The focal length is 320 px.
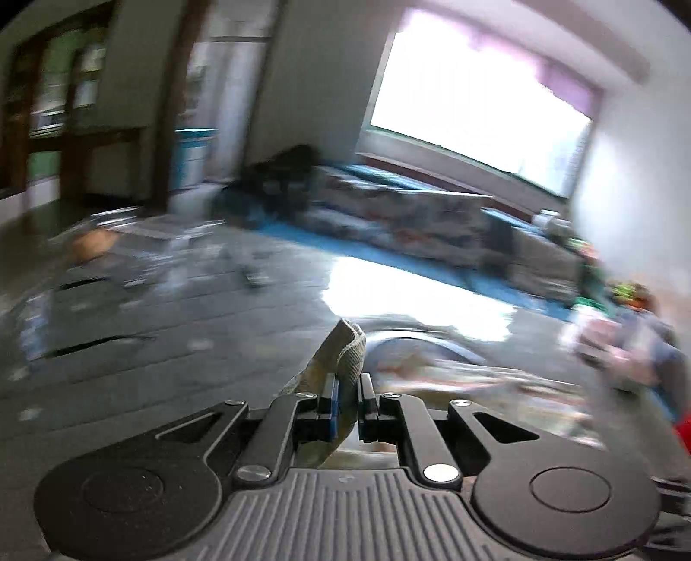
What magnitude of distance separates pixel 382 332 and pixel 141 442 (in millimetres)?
408

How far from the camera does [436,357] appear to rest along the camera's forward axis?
436 millimetres

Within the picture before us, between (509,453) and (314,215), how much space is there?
70.14 inches

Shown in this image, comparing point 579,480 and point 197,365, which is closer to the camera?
point 579,480

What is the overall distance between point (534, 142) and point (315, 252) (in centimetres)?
292.2

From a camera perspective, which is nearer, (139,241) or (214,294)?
(214,294)

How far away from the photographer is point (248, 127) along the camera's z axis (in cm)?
191.1

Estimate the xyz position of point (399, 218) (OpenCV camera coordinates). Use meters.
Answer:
(0.319, -0.521, 1.890)

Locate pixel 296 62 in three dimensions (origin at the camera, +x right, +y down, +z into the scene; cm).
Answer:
(-34.0, -160.4, 167.3)

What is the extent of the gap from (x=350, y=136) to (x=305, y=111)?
34.1 centimetres

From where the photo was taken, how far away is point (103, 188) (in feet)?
6.807

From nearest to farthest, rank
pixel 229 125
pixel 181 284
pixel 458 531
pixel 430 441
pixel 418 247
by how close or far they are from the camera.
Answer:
1. pixel 458 531
2. pixel 430 441
3. pixel 181 284
4. pixel 418 247
5. pixel 229 125

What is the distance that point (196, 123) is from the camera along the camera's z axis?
3265 millimetres

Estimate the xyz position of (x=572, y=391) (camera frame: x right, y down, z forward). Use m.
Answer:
(0.382, 0.148, 0.432)

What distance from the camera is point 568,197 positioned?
252.7 cm

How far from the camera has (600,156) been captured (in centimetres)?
204.5

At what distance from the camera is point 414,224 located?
189.8cm

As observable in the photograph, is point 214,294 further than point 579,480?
Yes

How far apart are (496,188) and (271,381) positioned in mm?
2843

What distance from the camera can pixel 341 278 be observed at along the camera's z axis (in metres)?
0.573

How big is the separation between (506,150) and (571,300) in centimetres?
156.3

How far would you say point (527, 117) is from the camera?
2.282 meters

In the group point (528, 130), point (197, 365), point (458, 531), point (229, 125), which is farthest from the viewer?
point (229, 125)
